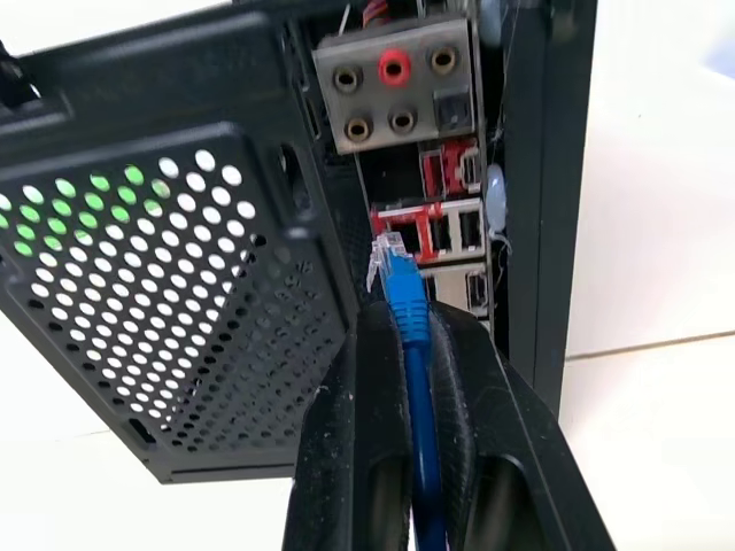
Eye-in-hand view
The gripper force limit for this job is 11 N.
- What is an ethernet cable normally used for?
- Connecting devices to a network
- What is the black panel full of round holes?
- It is the ventilated panel of a computer case.
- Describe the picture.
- A black gripper holds a blue cable with a clear plug in front of the ports on a black computer case.
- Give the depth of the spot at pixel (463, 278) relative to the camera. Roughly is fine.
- It's about 14 cm away.
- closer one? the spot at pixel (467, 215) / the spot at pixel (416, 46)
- Pretty sure it's the spot at pixel (416, 46).
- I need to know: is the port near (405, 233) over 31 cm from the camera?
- no
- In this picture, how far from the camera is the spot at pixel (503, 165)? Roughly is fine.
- Estimated at 12 cm.
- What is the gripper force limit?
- The gripper force limit is 11 N.
